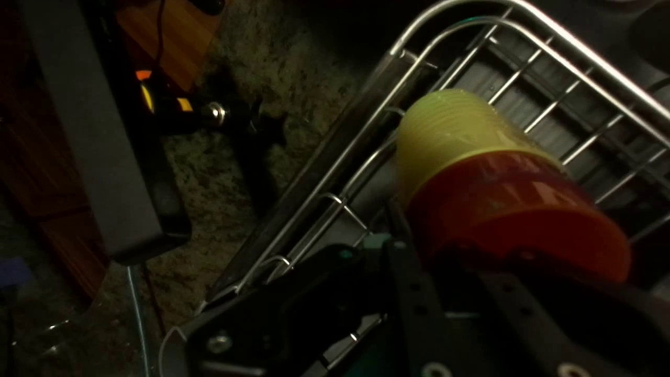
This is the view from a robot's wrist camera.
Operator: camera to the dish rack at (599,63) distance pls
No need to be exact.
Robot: About 17 centimeters from the camera.
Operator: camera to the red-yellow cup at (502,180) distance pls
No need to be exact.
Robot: About 14 centimeters from the camera.
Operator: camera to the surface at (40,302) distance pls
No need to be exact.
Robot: About 73 centimeters from the camera.
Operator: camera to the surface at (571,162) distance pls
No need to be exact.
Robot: About 26 centimeters from the camera.
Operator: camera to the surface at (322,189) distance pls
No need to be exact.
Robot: About 30 centimeters from the camera.
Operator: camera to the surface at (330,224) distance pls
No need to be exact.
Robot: About 34 centimeters from the camera.
